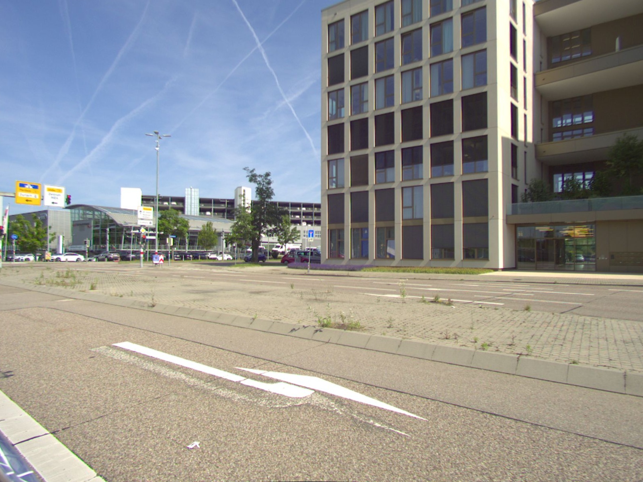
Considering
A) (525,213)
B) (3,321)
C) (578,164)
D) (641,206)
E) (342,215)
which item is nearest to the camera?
(3,321)

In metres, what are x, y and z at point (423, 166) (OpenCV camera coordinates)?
(9.06, -6.43, 35.84)

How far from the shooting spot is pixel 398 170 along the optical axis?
37.2 meters

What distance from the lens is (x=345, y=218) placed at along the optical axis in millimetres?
40151

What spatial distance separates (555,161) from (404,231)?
19.4 meters

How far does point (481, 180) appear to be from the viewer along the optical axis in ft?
109

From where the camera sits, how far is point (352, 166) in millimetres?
40020

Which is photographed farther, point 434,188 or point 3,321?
point 434,188

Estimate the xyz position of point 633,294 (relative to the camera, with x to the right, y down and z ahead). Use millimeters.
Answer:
(10493, 1750, 13791)

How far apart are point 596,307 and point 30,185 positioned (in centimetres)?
3839

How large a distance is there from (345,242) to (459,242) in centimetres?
1099

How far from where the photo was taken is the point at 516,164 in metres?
36.7

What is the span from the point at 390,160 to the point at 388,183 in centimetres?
219

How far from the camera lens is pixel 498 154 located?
3279 centimetres

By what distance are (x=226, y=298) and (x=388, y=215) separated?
1136 inches

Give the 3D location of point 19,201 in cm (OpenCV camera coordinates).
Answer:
(-2431, -312, 3160)

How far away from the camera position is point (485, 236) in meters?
33.0

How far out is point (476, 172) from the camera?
1326 inches

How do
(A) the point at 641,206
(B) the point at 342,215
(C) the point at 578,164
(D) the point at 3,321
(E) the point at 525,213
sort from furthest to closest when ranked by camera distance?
(C) the point at 578,164 → (B) the point at 342,215 → (E) the point at 525,213 → (A) the point at 641,206 → (D) the point at 3,321

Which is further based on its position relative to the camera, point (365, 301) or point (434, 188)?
point (434, 188)

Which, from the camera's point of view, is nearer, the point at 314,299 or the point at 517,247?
the point at 314,299

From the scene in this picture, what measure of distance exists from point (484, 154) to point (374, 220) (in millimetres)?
10977

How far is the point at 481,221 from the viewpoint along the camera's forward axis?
33117 millimetres
